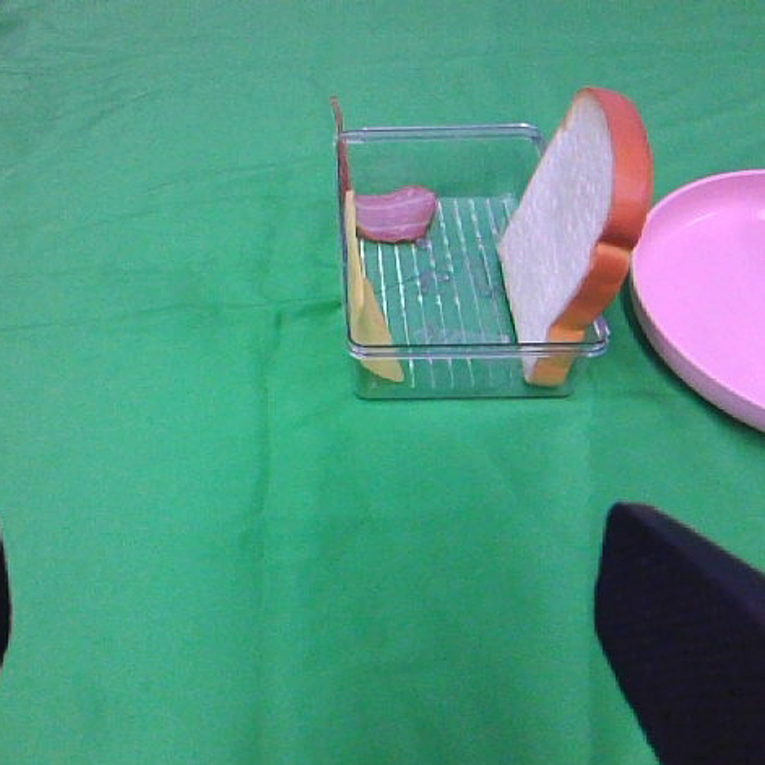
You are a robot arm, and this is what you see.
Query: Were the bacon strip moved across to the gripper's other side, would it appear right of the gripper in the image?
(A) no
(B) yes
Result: (A) no
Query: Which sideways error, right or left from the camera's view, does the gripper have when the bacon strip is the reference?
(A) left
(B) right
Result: (A) left
